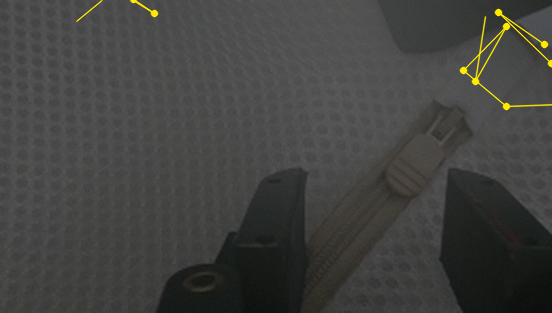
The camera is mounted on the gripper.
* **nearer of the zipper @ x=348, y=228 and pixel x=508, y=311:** Pixel x=508, y=311.
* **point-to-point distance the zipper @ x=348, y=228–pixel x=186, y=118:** 7 cm.
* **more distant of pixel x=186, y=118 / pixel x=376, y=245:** Pixel x=186, y=118.
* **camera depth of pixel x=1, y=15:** 15 cm.
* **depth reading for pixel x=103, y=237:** 14 cm.
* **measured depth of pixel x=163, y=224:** 13 cm.
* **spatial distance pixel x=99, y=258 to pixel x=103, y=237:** 1 cm.
